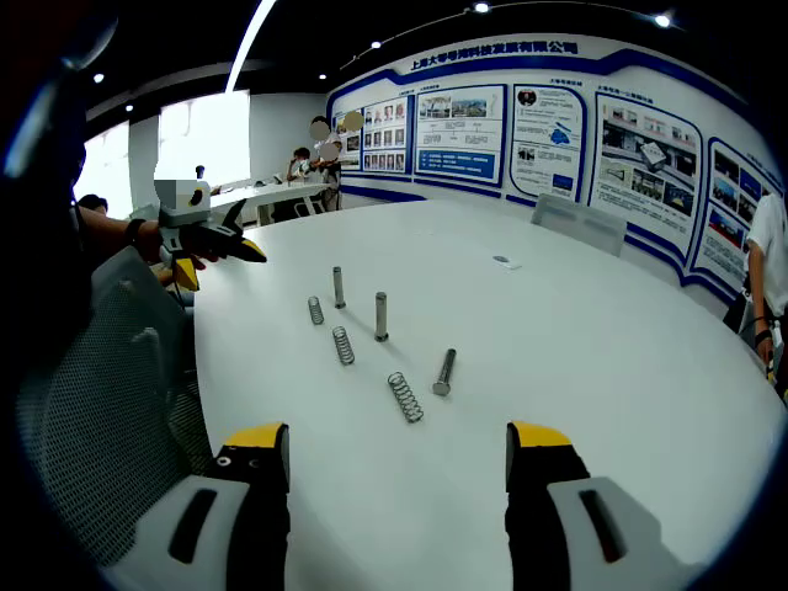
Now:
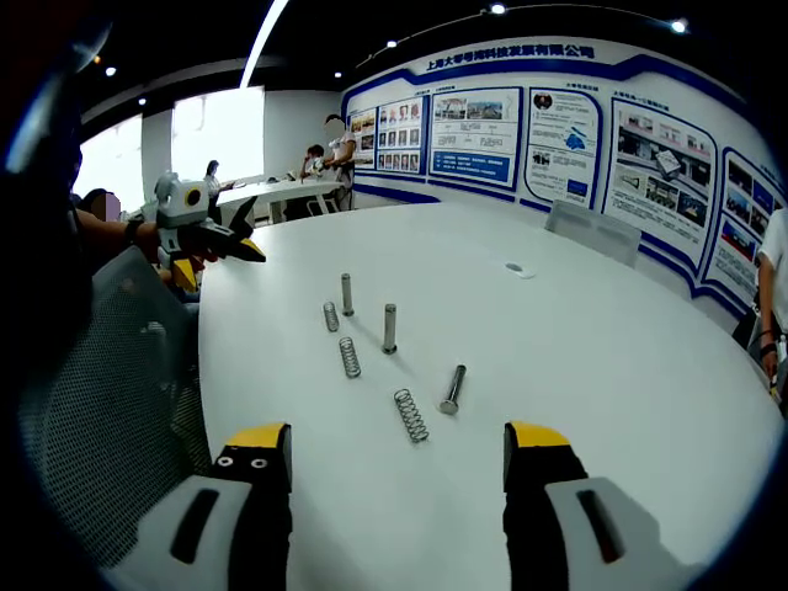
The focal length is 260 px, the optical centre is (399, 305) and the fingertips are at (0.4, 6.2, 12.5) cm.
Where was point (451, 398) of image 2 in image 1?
[443, 379]
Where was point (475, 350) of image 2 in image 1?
[465, 336]
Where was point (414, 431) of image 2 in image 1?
[408, 412]
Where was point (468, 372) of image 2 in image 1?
[458, 356]
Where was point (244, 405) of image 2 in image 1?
[242, 404]
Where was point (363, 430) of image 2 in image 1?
[359, 413]
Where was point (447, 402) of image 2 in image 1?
[439, 382]
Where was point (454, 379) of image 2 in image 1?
[445, 362]
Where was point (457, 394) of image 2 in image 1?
[448, 376]
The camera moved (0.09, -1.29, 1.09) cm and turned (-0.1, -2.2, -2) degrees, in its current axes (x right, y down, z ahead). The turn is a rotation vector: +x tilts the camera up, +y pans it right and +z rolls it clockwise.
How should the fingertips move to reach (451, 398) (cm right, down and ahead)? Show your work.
Same point in image 1: (443, 379)
Lens distortion: too large to triangulate
Depth ≈ 22.7 cm
Right of the camera ≈ 4.8 cm
Down from the camera ≈ 8.6 cm
Offset = (right, down, depth) - fingertips = (4.8, 8.6, 22.7) - (0.4, 6.2, 12.5) = (4.4, 2.4, 10.2) cm
Would closing now pinch that exact spot? no
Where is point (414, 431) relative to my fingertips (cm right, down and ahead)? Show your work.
Same point in image 1: (408, 412)
Lens distortion: too large to triangulate
Depth ≈ 20.3 cm
Right of the camera ≈ 1.3 cm
Down from the camera ≈ 10.8 cm
Offset = (right, down, depth) - fingertips = (1.3, 10.8, 20.3) - (0.4, 6.2, 12.5) = (0.9, 4.6, 7.8) cm
Would closing now pinch that exact spot? no
